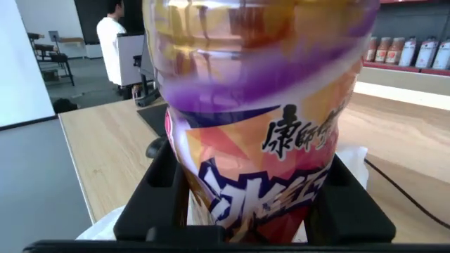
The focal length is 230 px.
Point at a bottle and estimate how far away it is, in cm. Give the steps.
Pixel: (410, 44)
Opposite edges: (404, 66), (413, 35)
Span in pixels = sqrt((413 - 404)**2 + (66 - 35)**2) = 32 px
True span ~ 20.2 cm
Depth = focal length * true span / span in pixels = 230 * 20.2 / 32 = 145.2 cm
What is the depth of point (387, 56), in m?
1.547
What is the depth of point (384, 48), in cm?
155.0
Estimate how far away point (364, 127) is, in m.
0.475
